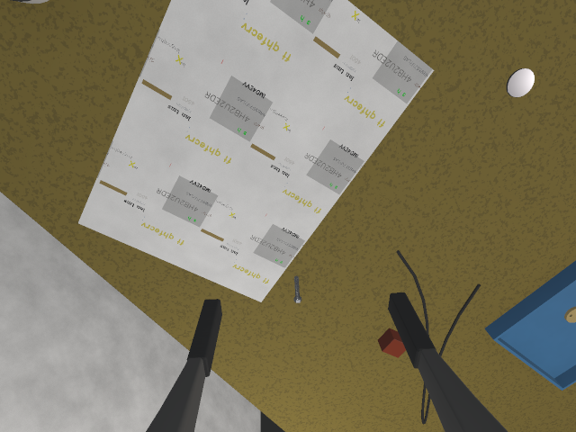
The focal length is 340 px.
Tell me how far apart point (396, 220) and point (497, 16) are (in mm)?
197

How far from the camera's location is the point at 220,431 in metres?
0.832

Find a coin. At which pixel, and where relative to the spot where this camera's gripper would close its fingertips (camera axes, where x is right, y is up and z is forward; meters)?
(520, 83), offset (0.201, 0.160, 0.146)

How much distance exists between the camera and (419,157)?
0.329 meters

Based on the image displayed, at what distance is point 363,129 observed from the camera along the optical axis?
1.024 ft

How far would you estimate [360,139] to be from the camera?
317 mm

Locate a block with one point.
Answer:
(391, 343)

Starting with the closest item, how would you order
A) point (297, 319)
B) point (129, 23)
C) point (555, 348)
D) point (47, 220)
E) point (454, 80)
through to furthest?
point (129, 23), point (454, 80), point (47, 220), point (297, 319), point (555, 348)

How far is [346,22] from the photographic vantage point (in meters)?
0.272

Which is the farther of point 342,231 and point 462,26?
point 342,231

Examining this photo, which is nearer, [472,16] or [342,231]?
[472,16]

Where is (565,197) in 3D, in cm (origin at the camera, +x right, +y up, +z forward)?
(29.9, 2.0, 36.2)

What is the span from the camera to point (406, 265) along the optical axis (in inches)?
15.13

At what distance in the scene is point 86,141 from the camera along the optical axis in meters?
0.299

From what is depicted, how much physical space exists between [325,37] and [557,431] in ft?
2.395

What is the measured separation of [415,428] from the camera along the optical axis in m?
0.537

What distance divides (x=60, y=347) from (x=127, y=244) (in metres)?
0.401

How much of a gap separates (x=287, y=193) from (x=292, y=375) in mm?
270

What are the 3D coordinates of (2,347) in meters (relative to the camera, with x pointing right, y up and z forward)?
(-0.441, -0.204, 0.520)

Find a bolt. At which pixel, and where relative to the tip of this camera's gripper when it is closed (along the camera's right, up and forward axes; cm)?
[297,291], offset (0.3, -4.5, 22.9)
